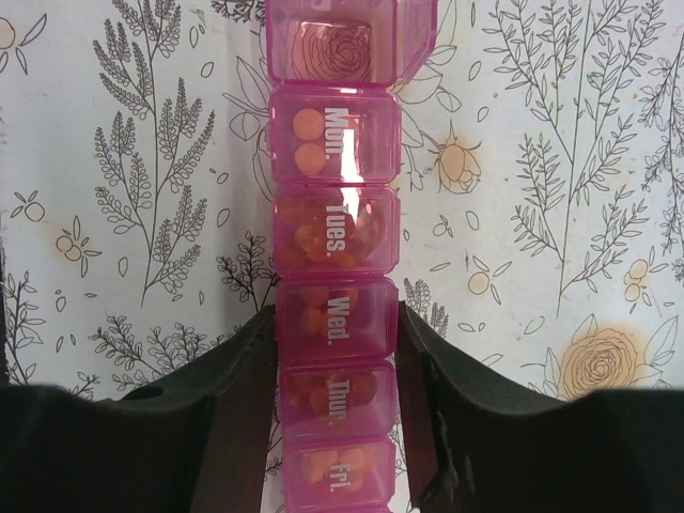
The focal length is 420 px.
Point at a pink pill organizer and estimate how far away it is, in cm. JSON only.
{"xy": [340, 320], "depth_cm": 13.2}
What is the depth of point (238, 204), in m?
0.143
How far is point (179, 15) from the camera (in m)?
0.129
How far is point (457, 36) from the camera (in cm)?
14.8
